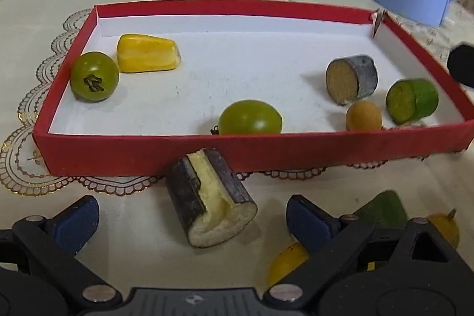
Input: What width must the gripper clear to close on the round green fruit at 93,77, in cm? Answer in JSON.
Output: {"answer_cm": 3.4}
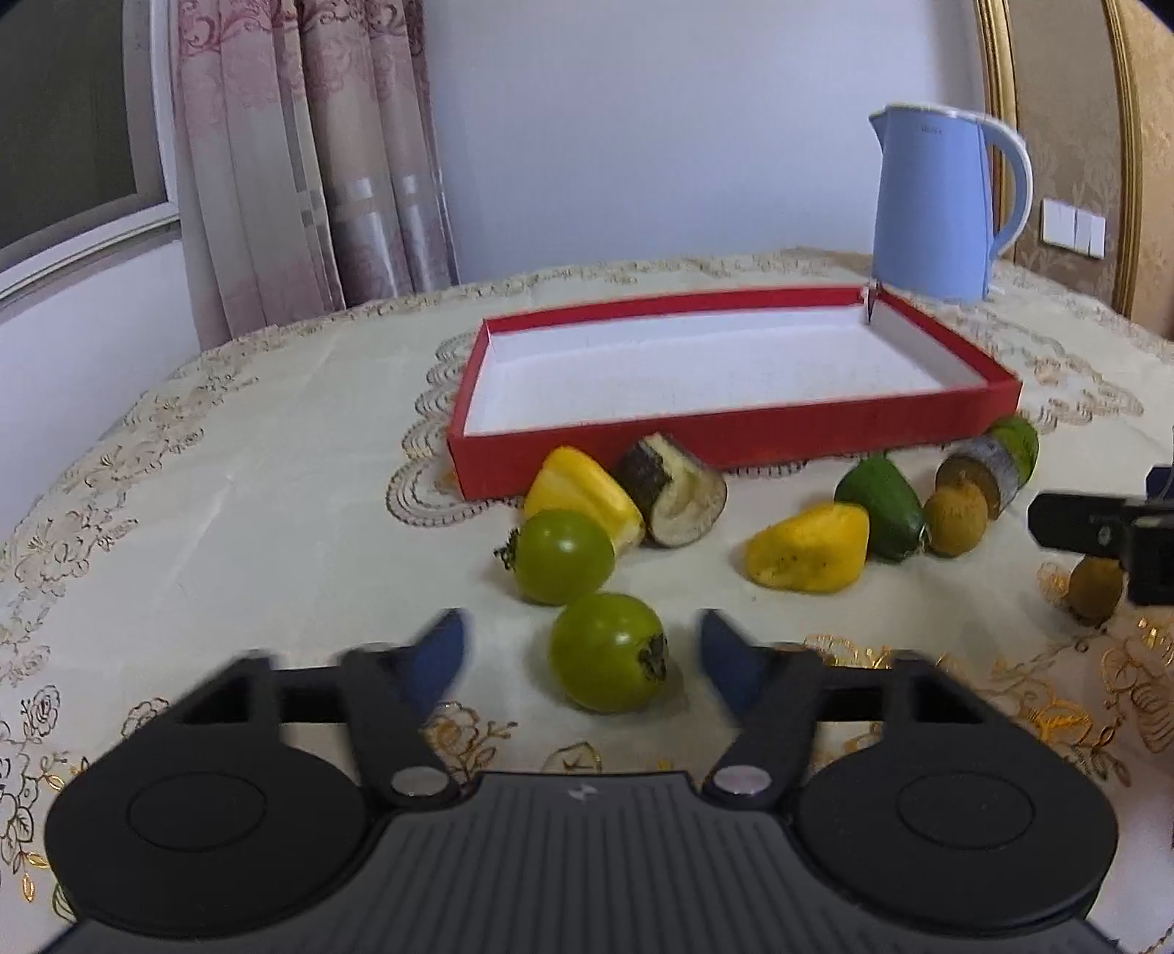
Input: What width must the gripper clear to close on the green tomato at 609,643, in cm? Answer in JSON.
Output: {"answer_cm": 3.2}
